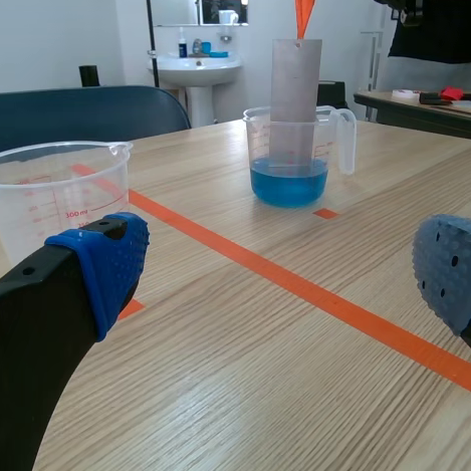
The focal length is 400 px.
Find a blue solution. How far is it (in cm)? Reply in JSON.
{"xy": [276, 189], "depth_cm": 38.3}
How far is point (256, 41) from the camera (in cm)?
241.0
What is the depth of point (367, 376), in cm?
20.3
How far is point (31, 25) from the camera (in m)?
1.938
